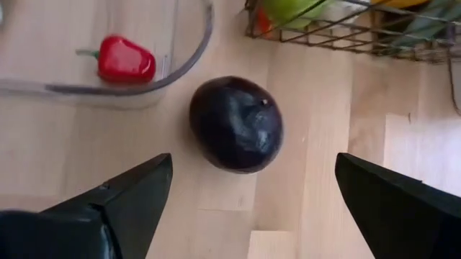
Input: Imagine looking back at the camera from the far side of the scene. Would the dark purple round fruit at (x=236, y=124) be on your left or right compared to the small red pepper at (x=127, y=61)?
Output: Left.
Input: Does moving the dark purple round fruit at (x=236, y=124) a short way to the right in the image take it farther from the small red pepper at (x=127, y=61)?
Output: Yes.
